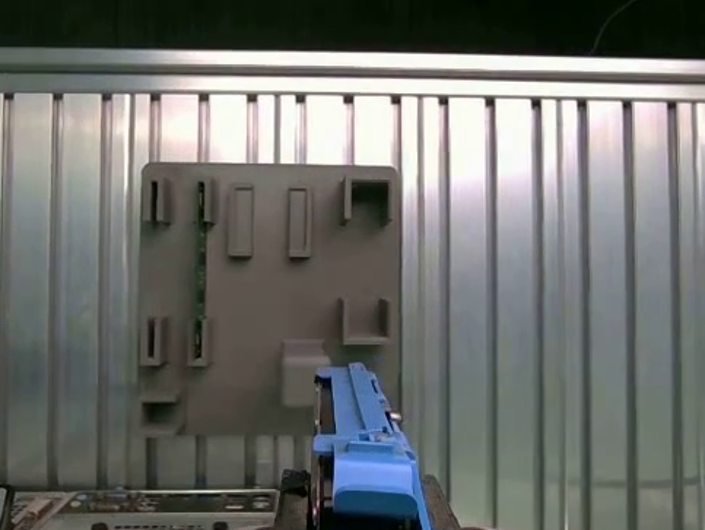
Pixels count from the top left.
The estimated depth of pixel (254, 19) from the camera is 1.264 metres.
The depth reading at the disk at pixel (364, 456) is 0.126 metres.
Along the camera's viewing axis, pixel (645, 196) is 0.501 metres out.
